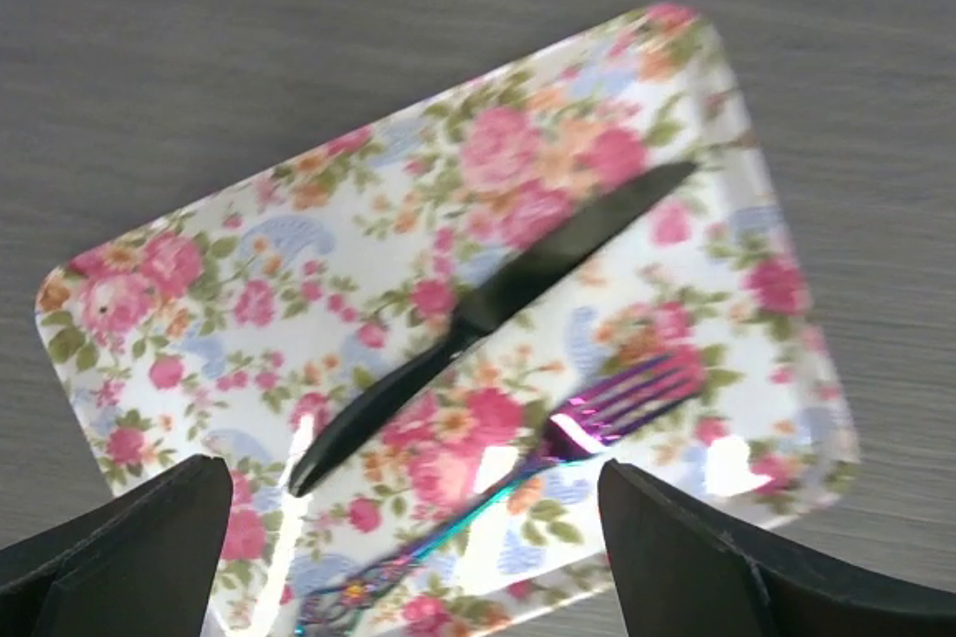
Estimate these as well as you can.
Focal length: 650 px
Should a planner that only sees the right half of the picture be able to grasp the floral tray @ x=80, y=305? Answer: No
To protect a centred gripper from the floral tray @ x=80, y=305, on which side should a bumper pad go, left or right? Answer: Left
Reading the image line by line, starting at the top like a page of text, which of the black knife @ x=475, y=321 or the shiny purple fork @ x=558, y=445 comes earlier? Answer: The black knife
